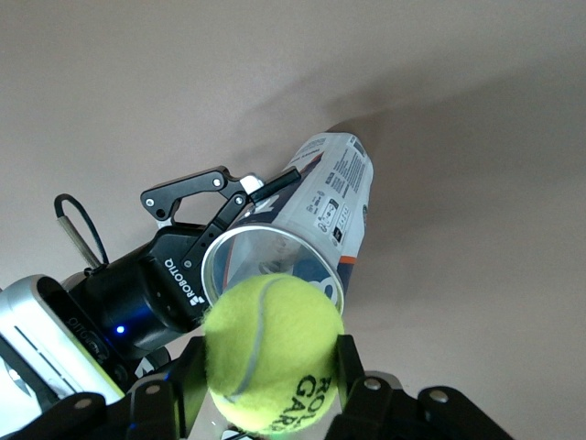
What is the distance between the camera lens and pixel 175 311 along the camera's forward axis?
264 millimetres

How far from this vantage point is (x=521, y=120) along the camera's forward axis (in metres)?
0.275

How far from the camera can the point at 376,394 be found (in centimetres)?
10.8

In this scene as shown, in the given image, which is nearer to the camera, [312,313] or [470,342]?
[312,313]

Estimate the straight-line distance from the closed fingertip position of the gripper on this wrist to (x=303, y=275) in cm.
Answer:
4.5

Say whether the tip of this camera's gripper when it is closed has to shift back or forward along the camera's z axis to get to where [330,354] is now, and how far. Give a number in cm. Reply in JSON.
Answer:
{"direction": "back", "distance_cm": 2.6}

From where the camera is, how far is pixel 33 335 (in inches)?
7.33

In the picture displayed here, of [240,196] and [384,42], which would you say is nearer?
[240,196]

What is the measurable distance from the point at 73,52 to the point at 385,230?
1.420 feet

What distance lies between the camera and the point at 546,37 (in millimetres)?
244

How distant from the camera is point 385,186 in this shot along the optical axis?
35.1cm

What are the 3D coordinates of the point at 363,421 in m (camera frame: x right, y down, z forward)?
(0.017, 0.050, 0.089)

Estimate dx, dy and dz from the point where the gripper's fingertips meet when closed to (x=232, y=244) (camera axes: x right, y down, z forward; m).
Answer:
(-0.027, -0.046, 0.050)

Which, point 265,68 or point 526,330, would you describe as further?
point 526,330

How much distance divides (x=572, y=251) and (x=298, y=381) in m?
0.303

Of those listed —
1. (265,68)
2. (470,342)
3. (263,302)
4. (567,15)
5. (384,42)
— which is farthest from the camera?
(470,342)

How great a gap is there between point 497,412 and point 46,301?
0.501 meters

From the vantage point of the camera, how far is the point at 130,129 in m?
0.460

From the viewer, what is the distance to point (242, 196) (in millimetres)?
242

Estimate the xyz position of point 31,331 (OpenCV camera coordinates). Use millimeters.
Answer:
(-139, 58, 186)

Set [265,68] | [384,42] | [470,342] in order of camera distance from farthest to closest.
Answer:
[470,342], [265,68], [384,42]

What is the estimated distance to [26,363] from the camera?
0.189 meters

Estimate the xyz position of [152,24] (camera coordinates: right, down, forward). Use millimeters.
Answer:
(-149, -205, 366)

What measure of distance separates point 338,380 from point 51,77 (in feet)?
1.789

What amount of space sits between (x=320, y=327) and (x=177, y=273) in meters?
0.160

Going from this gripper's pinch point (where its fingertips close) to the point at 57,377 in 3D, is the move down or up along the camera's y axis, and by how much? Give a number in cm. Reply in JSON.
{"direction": "down", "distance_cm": 2.6}

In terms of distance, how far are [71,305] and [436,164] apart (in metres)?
0.301
